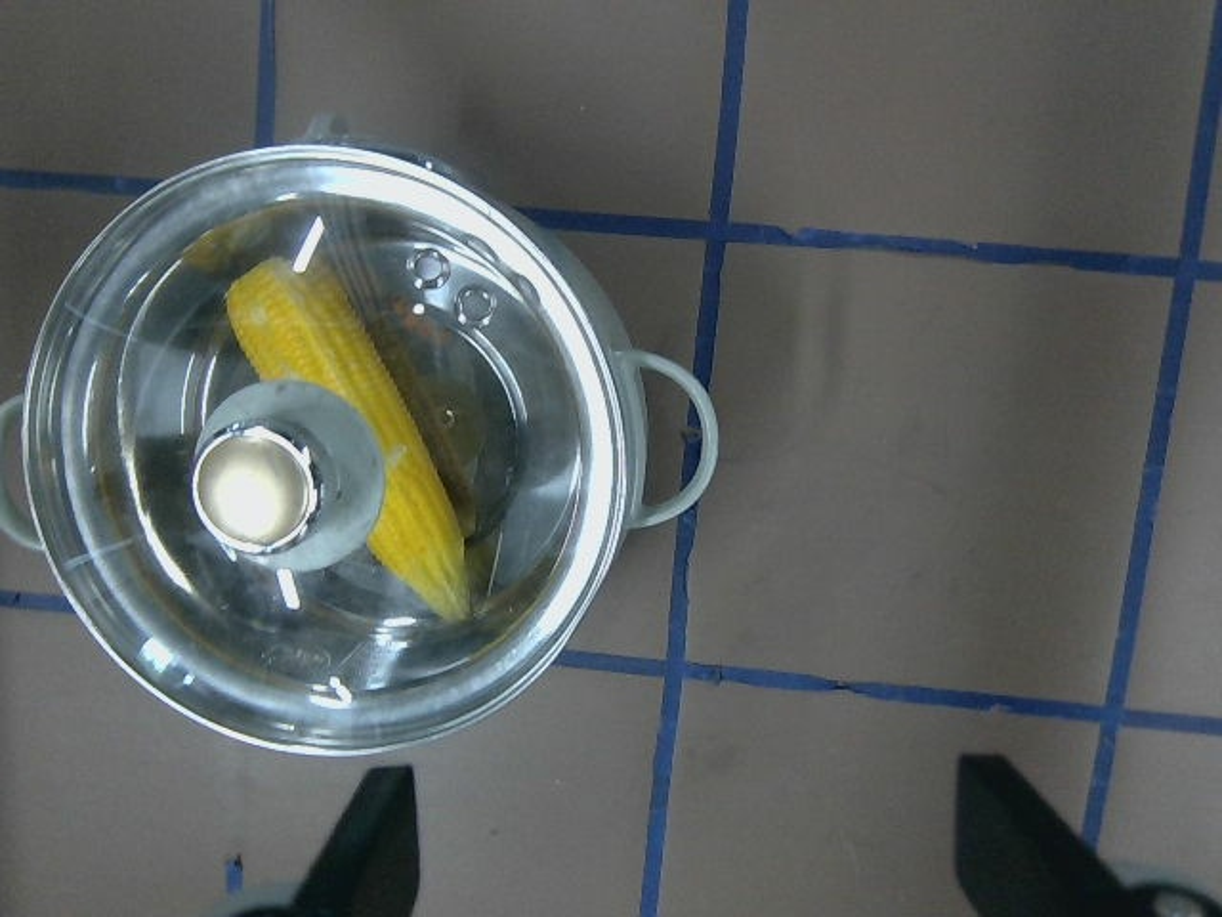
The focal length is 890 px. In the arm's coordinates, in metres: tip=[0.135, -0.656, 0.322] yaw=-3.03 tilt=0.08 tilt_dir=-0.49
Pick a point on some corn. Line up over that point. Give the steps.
Corn: at (294, 323)
Where the gripper would land: (678, 525)
Gap right in the picture ~ -0.163 m
Gap up in the picture ~ 0.104 m
Picture right, in the arm's axes = (cos(yaw), sin(yaw)) = (cos(-3.03), sin(-3.03)) = (-0.994, -0.111)
Picture up, in the arm's axes = (-sin(yaw), cos(yaw)) = (0.111, -0.994)
Move = gap right * picture right + gap up * picture up = -0.163 * (-0.994, -0.111) + 0.104 * (0.111, -0.994) = (0.174, -0.085) m
Goal = tip + move = (0.135, -0.656) + (0.174, -0.085) = (0.309, -0.741) m
Length of the move = sqrt(0.174**2 + (-0.085)**2) = 0.194 m
Lined up before the move (within 0.02 m)? 0.194 >= 0.02, so no
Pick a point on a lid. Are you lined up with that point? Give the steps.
Lid: at (325, 438)
Where the gripper would land: (678, 525)
Gap right in the picture ~ -0.122 m
Gap up in the picture ~ 0.057 m
Picture right, in the arm's axes = (cos(yaw), sin(yaw)) = (cos(-3.03), sin(-3.03)) = (-0.994, -0.111)
Picture up, in the arm's axes = (-sin(yaw), cos(yaw)) = (0.111, -0.994)
Move = gap right * picture right + gap up * picture up = -0.122 * (-0.994, -0.111) + 0.057 * (0.111, -0.994) = (0.128, -0.043) m
Goal = tip + move = (0.135, -0.656) + (0.128, -0.043) = (0.263, -0.699) m
Length of the move = sqrt(0.128**2 + (-0.043)**2) = 0.135 m
Lined up (within 0.02 m)? 0.135 >= 0.02, so no
